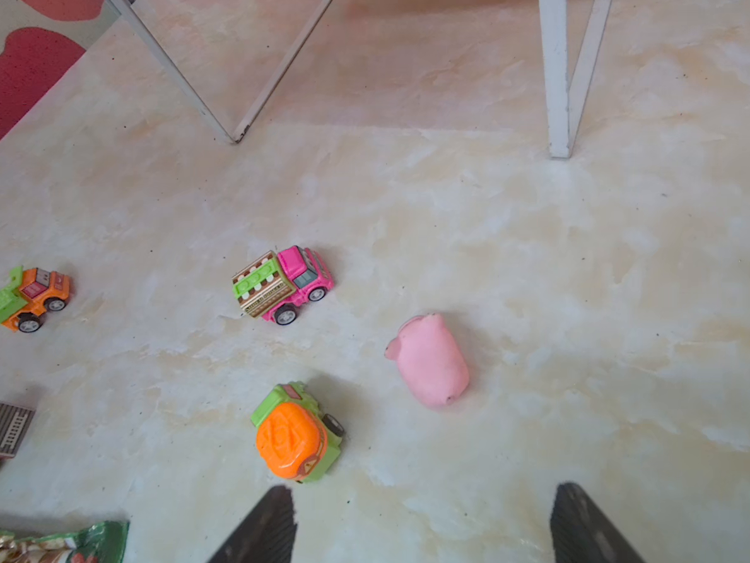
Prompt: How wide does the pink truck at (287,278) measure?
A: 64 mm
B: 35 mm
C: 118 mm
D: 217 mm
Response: B

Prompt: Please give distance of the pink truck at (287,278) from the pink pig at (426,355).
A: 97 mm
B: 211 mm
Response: A

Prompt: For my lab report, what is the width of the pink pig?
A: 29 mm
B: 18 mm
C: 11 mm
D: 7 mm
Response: A

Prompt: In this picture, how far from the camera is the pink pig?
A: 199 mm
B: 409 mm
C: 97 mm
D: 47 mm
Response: A

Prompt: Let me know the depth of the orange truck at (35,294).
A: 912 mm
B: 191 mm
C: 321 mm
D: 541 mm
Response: C

